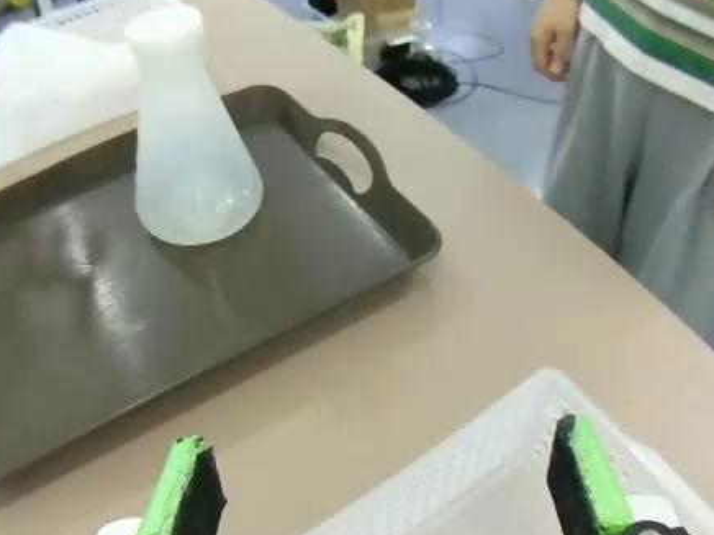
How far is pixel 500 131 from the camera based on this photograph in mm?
2108

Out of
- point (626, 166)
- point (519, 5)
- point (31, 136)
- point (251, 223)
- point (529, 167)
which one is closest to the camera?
point (251, 223)

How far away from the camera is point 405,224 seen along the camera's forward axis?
18.00 inches

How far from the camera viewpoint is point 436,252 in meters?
0.418

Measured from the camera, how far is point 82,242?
46.5 centimetres

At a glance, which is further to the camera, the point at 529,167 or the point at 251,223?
the point at 529,167

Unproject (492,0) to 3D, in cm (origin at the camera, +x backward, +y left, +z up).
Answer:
(-298.4, -72.7, 147.5)

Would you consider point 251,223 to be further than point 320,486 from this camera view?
Yes

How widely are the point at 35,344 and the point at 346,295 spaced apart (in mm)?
235

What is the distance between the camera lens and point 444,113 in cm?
218.8

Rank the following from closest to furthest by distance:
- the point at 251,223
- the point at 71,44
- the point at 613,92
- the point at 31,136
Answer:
the point at 251,223 → the point at 31,136 → the point at 71,44 → the point at 613,92

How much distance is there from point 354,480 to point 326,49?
1.733 feet

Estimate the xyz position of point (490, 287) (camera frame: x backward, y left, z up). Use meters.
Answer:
(-0.436, -0.100, -0.014)

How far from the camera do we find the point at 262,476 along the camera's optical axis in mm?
337

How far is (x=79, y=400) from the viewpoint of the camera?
0.365 meters

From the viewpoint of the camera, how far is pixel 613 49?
0.667 m

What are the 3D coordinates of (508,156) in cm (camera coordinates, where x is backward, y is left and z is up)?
(-200.1, -52.4, 39.2)

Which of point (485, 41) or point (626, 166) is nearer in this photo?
point (626, 166)

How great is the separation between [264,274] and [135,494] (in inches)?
7.33

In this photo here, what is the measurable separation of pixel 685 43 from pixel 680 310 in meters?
0.419

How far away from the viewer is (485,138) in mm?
2080

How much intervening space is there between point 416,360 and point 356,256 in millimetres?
100
